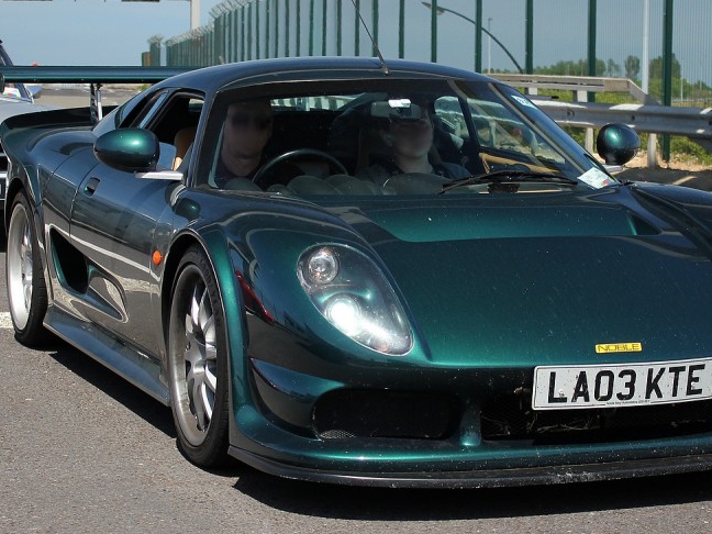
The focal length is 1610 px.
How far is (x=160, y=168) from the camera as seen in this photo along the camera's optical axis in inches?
233

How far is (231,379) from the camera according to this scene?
4.48 meters

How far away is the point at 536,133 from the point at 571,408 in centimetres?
175

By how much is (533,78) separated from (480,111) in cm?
1504

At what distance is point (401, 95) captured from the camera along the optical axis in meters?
5.70

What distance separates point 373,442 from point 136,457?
1073 mm

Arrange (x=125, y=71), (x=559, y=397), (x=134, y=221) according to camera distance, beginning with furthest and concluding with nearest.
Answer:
(x=125, y=71), (x=134, y=221), (x=559, y=397)

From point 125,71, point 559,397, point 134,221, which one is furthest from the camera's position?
point 125,71

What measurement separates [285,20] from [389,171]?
29.5m

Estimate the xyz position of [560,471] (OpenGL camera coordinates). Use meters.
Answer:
(0.53, -0.53, -4.15)

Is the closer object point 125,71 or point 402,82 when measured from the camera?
point 402,82

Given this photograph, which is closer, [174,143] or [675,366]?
[675,366]

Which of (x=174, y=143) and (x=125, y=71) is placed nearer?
(x=174, y=143)

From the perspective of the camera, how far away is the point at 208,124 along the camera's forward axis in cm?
548

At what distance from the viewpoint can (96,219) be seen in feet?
19.5

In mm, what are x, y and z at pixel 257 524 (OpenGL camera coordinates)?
(-256, -671, -4222)

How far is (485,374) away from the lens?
4149 millimetres

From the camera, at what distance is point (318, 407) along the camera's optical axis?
4226mm

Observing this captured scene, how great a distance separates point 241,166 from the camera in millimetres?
5384

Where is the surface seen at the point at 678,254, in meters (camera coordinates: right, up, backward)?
(0.95, 0.04, -4.76)

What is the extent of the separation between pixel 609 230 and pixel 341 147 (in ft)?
3.66

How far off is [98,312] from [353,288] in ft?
6.04

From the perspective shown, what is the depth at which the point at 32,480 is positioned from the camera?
469 centimetres
